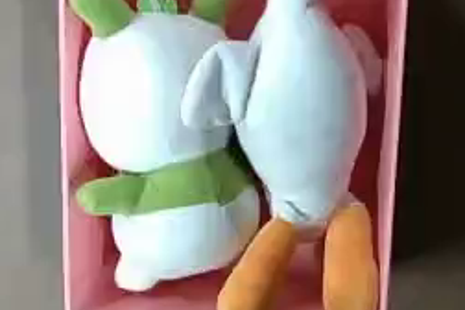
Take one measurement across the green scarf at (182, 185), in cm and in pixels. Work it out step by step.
Real size ≈ 12.0 cm
Opposite edges: (83, 210), (244, 171)
Size in the image = √((244 − 83)² + (210 − 171)²) = 166 px
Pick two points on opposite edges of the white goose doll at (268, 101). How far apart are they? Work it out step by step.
Real size ≈ 13.5 cm
Opposite edges: (183, 101), (366, 101)
Size in the image = 366 − 183 = 183 px
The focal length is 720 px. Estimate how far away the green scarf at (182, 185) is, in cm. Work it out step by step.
Distance from the camera = focal length × real size ÷ size in the image = 720 × 12.0 ÷ 166 = 52.0 cm
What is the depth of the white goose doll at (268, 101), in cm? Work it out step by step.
Distance from the camera = focal length × real size ÷ size in the image = 720 × 13.5 ÷ 183 = 53.1 cm
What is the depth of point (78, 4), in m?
0.486
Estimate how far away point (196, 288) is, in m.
0.581
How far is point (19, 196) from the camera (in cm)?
62.3
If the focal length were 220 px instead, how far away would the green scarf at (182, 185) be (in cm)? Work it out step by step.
Distance from the camera = focal length × real size ÷ size in the image = 220 × 12.0 ÷ 166 = 15.9 cm
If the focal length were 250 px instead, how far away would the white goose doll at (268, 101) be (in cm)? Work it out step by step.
Distance from the camera = focal length × real size ÷ size in the image = 250 × 13.5 ÷ 183 = 18.4 cm
